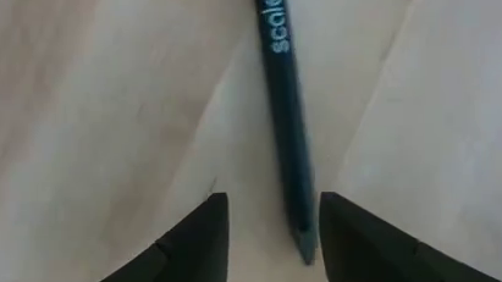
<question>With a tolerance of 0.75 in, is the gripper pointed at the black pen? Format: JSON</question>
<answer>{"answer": true}</answer>
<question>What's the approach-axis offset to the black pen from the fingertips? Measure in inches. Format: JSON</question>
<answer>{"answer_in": 0.4}</answer>
